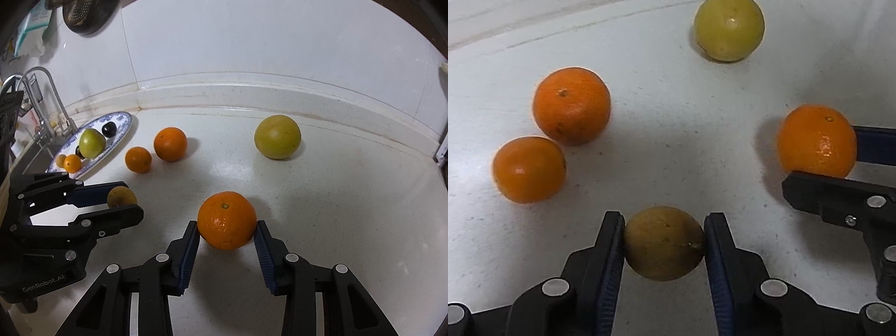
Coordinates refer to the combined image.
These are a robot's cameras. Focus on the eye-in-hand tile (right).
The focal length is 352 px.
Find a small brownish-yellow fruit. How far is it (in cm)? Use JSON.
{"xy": [664, 248], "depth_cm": 10.3}
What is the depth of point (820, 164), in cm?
14.8
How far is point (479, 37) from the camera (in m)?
0.253
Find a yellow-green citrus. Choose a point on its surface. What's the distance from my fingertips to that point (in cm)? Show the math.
Where the fingertips would meet: at (663, 224), depth ≈ 13.1 cm
Yellow-green citrus: at (728, 26), depth ≈ 21.7 cm
Forward = object depth − fingertip depth = 21.7 − 13.1 = 8.6 cm
Right of the fingertips ≈ 4.2 cm
Down from the fingertips ≈ -10.3 cm
Distance = √(forward² + right² + down²) = √(8.6² + 4.2² + (-10.3)²) = 14.1 cm
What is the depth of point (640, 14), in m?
0.287
